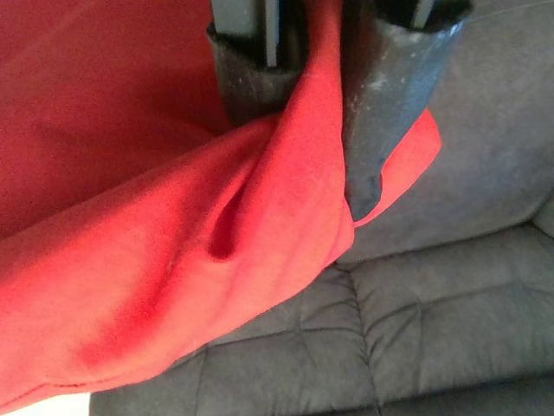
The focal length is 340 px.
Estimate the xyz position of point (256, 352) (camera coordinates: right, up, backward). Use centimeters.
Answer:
(-5.7, -33.6, -82.0)

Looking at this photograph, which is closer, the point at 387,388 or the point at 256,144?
the point at 256,144

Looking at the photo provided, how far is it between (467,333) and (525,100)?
517 mm

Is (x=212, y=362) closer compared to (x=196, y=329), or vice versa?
(x=196, y=329)

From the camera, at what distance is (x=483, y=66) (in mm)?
473

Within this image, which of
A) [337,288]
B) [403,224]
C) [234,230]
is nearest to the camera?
[234,230]

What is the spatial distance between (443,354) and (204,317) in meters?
0.855

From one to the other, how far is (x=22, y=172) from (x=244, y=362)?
819mm

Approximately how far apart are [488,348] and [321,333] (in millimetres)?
372

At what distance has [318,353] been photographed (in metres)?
0.813

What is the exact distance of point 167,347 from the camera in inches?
2.88

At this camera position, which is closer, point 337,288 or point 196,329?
point 196,329

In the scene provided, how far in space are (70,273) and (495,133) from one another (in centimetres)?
62.2

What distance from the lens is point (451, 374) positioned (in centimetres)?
76.1

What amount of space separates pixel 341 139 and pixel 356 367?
0.853 meters

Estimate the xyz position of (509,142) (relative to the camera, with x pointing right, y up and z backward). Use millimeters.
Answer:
(377, 116, -553)

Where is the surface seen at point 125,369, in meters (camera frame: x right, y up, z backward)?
(-0.035, -0.035, -0.076)

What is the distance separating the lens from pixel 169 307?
67 mm

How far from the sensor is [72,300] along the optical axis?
66 mm

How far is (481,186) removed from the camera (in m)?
0.635

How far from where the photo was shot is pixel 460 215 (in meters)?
0.721

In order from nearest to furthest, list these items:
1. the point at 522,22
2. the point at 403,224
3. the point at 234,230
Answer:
the point at 234,230
the point at 522,22
the point at 403,224

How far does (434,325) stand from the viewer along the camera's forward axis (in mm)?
788
